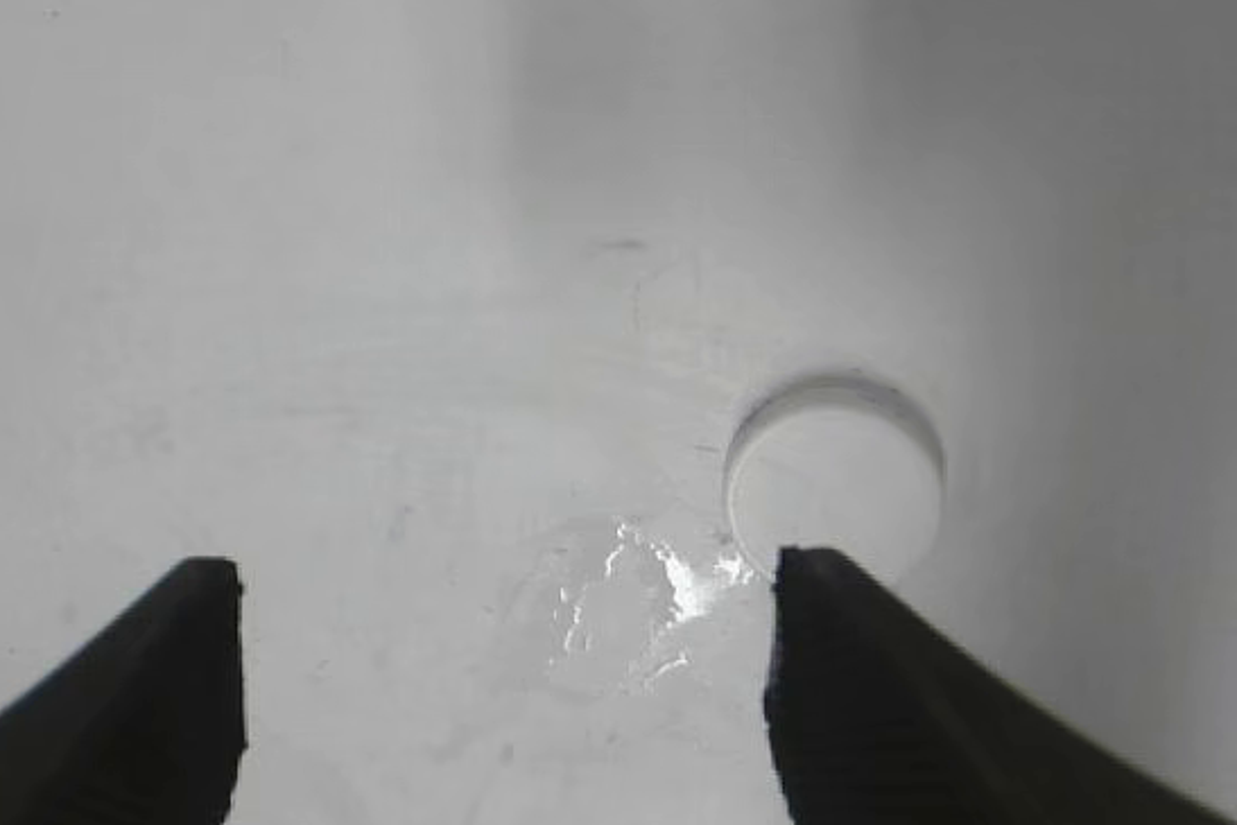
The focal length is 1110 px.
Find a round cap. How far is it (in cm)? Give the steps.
Position in the image: (835, 469)
Endpoints: (724, 467), (945, 479)
Size in the image = √((945 − 724)² + (479 − 467)²) = 221 px
Actual size ≈ 4.0 cm
Depth = focal length × actual size / size in the image = 1110 × 4.0 / 221 = 20.1 cm
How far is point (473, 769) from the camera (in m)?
0.257
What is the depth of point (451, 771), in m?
0.259
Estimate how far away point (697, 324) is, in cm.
21.3
